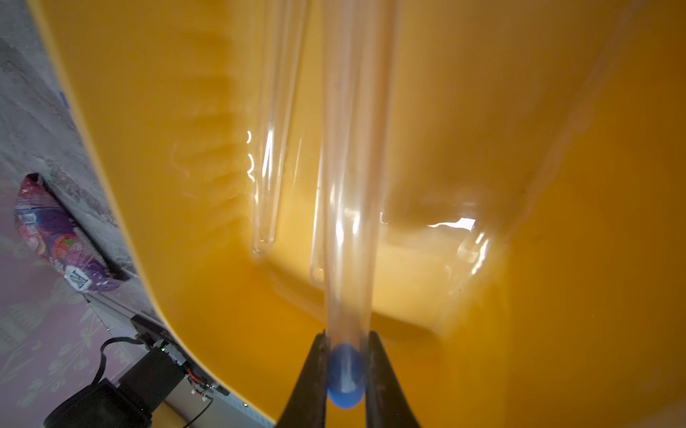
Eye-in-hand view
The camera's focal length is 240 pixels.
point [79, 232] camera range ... 12.5 in
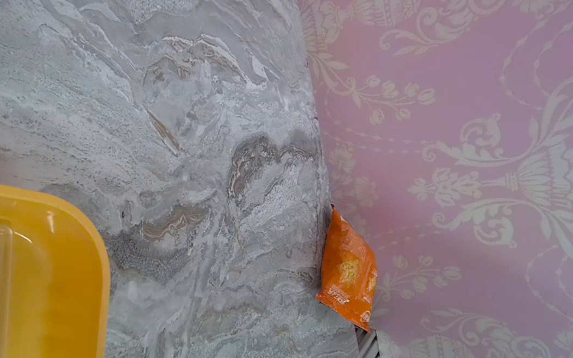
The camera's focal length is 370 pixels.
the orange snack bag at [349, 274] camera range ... 21.6 in
